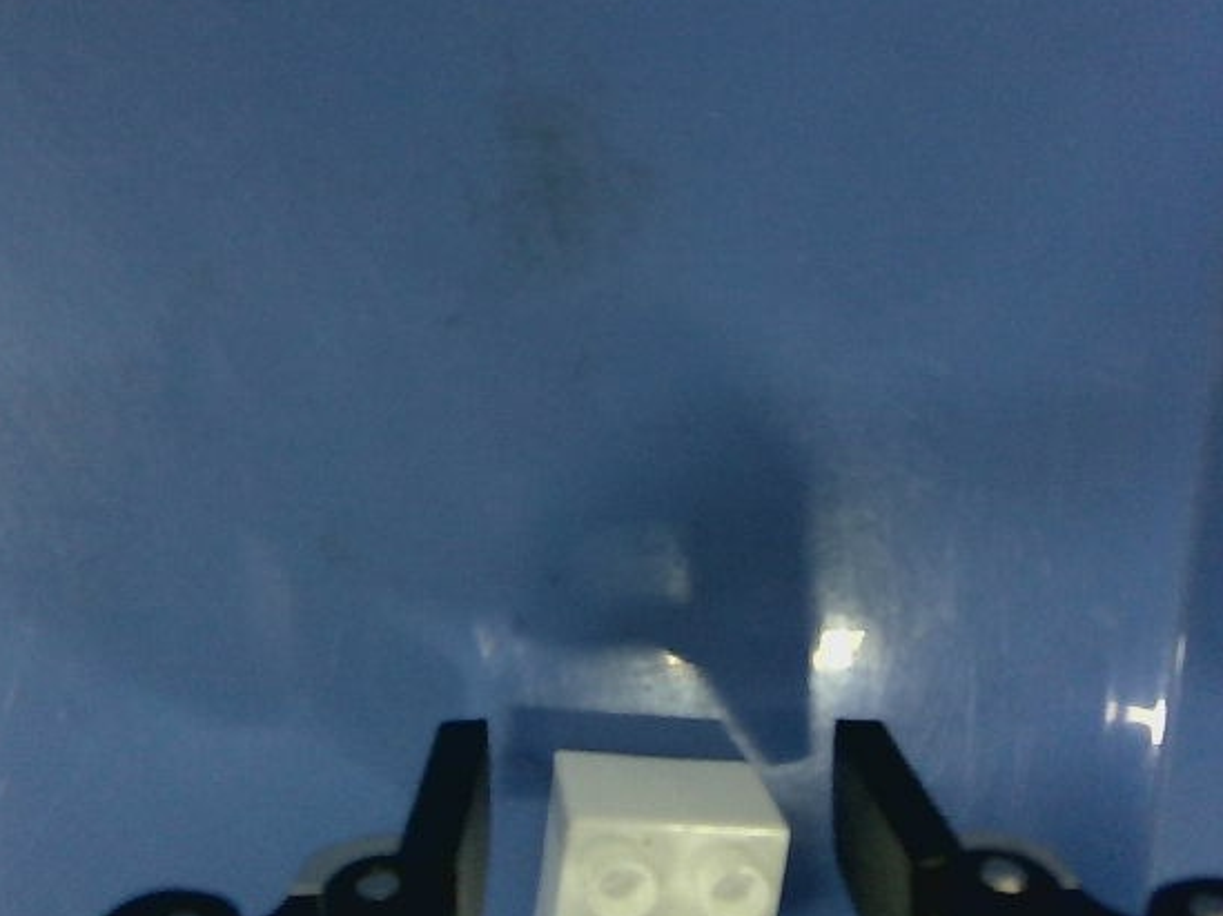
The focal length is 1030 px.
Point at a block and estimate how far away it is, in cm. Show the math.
Pixel: (656, 843)
Endpoints: (547, 838), (785, 853)
Apparent span = sqrt((785 - 547)**2 + (853 - 838)**2) = 238 px
Actual span ~ 3.5 cm
Distance = focal length * actual span / apparent span = 1030 * 3.5 / 238 = 15.1 cm
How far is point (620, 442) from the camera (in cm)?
15.8
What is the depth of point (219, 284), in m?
0.148
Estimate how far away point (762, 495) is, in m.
0.162
